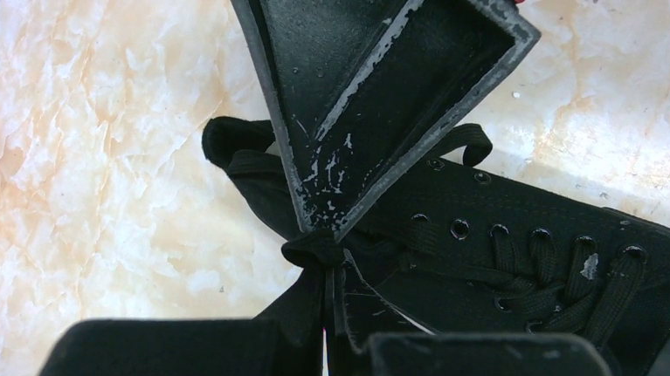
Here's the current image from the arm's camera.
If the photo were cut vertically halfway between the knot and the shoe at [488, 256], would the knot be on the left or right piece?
Left.
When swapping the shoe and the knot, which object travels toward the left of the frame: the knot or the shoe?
The shoe.
